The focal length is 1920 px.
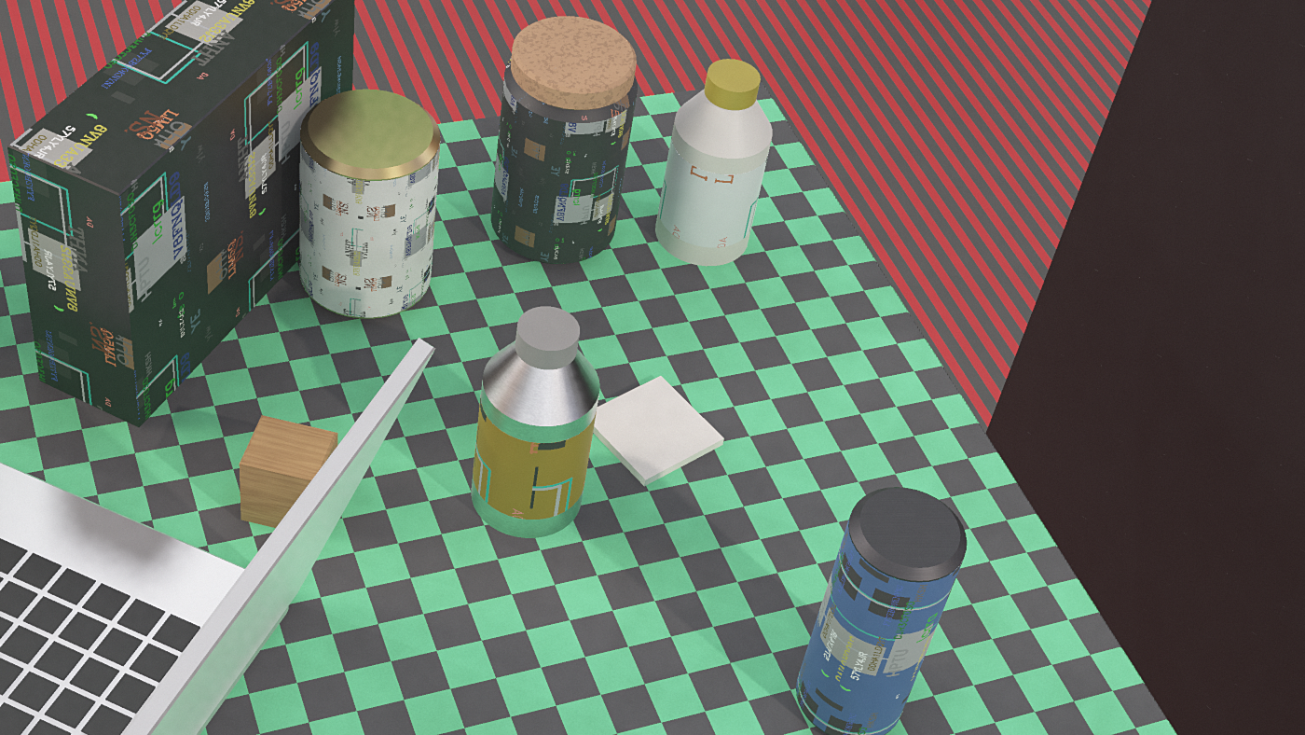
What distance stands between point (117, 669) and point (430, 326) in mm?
281

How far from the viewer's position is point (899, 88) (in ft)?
9.440

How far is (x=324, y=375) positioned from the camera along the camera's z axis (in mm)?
1044

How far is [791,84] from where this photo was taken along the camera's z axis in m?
2.848

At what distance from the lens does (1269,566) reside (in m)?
1.366

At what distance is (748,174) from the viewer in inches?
43.36

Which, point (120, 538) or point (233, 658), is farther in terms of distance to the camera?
point (120, 538)

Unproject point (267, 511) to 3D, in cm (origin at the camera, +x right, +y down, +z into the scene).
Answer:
(-19.2, 7.2, 95.8)

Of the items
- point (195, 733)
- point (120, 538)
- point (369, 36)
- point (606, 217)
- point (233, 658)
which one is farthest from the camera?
point (369, 36)

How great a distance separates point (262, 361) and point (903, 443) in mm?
355

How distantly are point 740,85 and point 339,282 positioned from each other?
0.247 metres

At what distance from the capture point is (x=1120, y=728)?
3.121 ft

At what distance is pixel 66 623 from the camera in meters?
0.898

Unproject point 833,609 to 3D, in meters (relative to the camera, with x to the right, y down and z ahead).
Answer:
(0.082, 0.110, 0.873)

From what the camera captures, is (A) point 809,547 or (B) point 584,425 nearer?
(B) point 584,425

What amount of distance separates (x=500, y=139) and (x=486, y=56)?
1.744 meters

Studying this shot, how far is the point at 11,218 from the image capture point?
3.594 feet
